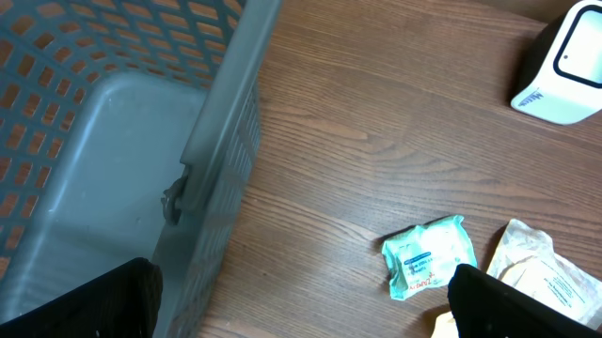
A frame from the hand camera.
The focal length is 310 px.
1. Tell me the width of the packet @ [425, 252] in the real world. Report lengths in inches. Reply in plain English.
Maybe 2.9 in.
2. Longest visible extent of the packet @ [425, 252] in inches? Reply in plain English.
Around 4.1 in long.
